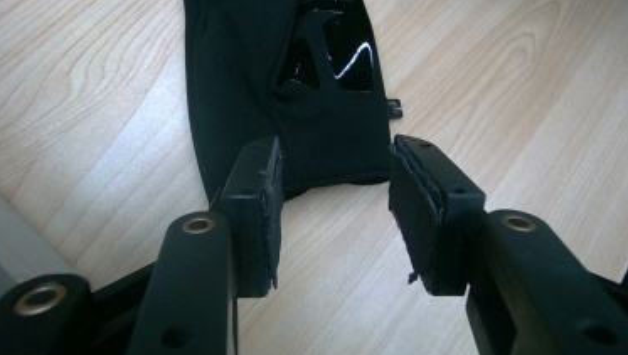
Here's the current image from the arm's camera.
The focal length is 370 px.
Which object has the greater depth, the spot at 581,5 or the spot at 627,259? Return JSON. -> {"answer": "spot at 581,5"}
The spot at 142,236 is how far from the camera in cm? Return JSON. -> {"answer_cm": 16.5}
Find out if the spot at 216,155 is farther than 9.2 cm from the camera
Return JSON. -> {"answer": true}
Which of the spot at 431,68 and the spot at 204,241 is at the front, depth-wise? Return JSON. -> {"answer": "spot at 204,241"}
